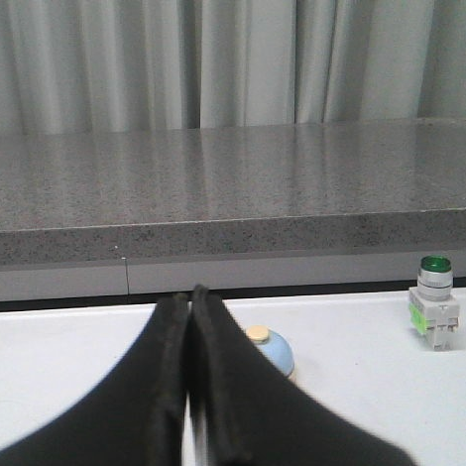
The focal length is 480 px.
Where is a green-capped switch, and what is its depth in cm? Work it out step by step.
Pixel: (434, 315)
Edge pixels: (434, 256), (434, 348)
Size in pixels = 348 - 256 = 92 px
True size ≈ 8.4 cm
Depth = focal length · true size / size in pixels = 480 · 8.4 / 92 = 43.8 cm
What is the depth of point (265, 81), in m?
1.104
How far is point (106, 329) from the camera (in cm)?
50.2
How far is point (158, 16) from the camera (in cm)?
107.4
